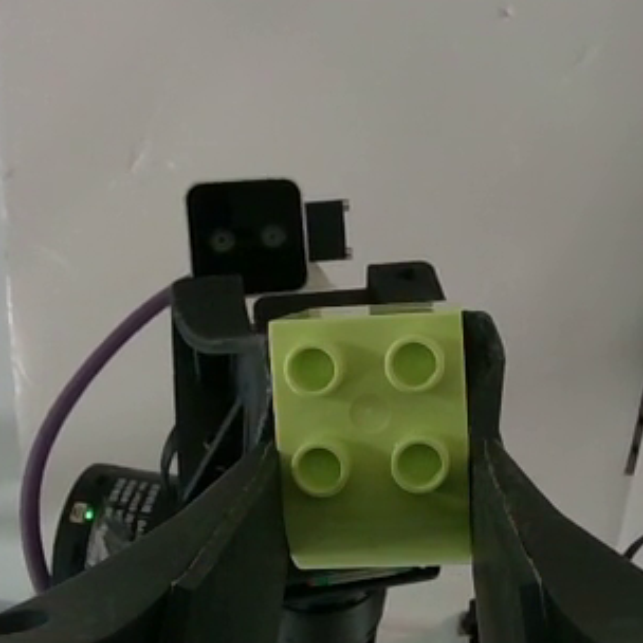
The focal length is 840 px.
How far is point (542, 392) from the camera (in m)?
0.729
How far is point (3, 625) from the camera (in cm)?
7.1
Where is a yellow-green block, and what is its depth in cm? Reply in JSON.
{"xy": [369, 381], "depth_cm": 13.5}
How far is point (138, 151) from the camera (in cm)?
66.2
